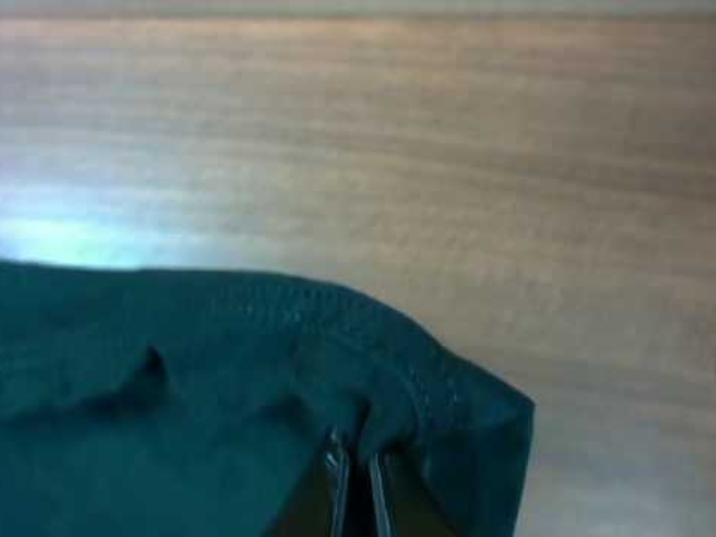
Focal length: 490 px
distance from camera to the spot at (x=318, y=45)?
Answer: About 33.6 centimetres from the camera.
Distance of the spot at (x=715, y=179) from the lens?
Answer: About 27.8 centimetres from the camera.
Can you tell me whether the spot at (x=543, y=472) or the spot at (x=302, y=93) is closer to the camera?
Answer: Should be the spot at (x=543, y=472).
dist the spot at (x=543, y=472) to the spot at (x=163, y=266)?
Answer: My estimate is 25.2 centimetres.
